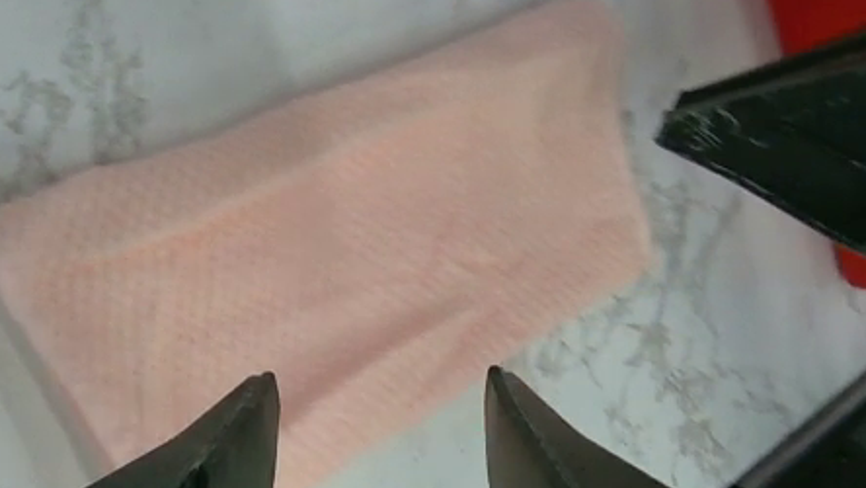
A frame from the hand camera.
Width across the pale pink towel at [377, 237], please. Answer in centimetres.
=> 12.7 cm
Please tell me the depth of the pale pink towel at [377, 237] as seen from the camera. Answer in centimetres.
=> 29.4 cm
